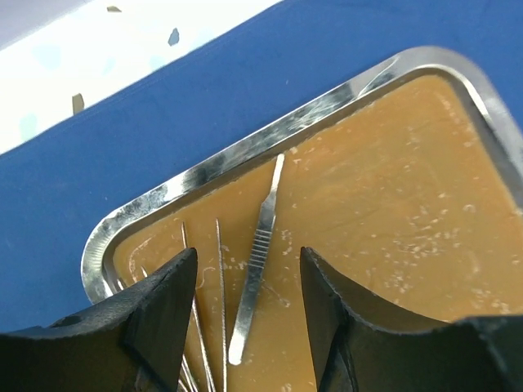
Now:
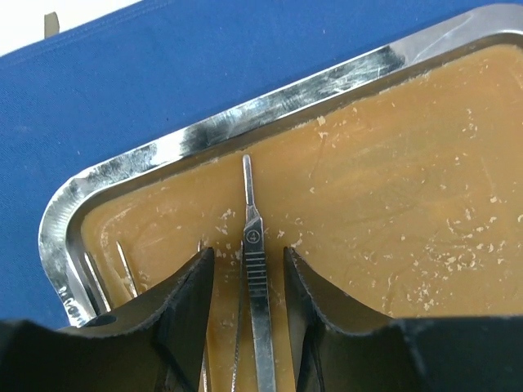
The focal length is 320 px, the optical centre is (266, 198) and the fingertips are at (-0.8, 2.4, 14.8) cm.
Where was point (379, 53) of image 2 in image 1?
[330, 94]
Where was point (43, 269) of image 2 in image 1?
[86, 294]
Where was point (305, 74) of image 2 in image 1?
[276, 117]
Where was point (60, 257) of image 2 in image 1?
[98, 283]
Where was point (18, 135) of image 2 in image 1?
[58, 190]
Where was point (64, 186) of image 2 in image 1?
[98, 226]
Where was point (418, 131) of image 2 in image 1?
[372, 148]
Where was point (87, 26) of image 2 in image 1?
[106, 101]
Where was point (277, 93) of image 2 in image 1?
[256, 134]
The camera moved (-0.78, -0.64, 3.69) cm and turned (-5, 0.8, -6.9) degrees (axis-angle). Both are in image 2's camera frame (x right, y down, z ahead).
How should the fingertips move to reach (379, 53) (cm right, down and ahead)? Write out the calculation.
Match in image 1: (330, 94)
Lens distortion: small
Corrected for the turn = (330, 94) rotated by (5, -0.8, 6.9) degrees = (341, 71)
Parallax in x = 341 − 379 = -38 px
Pixels from centre = 341 − 266 = 75 px
Depth = (focal length × move right − pixels from centre × move ahead) / parallax = (320 × (-0.78) − 75 × 3.69) / (-38) = (-249.6 − 276.75) / (-38) = -526.35 / (-38) = 13.9 cm
Right of the camera = (x − centre x) × depth / focal length = (379 − 266) × 13.9 / 320 = 4.9 cm
Down from the camera = (y − centre y) × depth / focal length = (53 − 198) × 13.9 / 320 = -6.3 cm
Offset = (right, down, depth) − fingertips = (4.9, -6.3, 13.9) − (-0.8, 2.4, 14.8) = (5.7, -8.7, -0.9) cm
Between the fingers? no
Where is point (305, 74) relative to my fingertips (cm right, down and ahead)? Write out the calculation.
Match in image 1: (276, 117)
Lens distortion: small
Corrected for the turn = (276, 117) rotated by (5, -0.8, 6.9) degrees = (283, 88)
Parallax in x = 283 − 305 = -22 px
Pixels from centre = 283 − 266 = 17 px
Depth = (focal length × move right − pixels from centre × move ahead) / parallax = (320 × (-0.78) − 17 × 3.69) / (-22) = (-249.6 − 62.73) / (-22) = -312.33 / (-22) = 14.2 cm
Right of the camera = (x − centre x) × depth / focal length = (305 − 266) × 14.2 / 320 = 1.7 cm
Down from the camera = (y − centre y) × depth / focal length = (74 − 198) × 14.2 / 320 = -5.5 cm
Offset = (right, down, depth) − fingertips = (1.7, -5.5, 14.2) − (-0.8, 2.4, 14.8) = (2.5, -7.9, -0.6) cm
Between the fingers? no
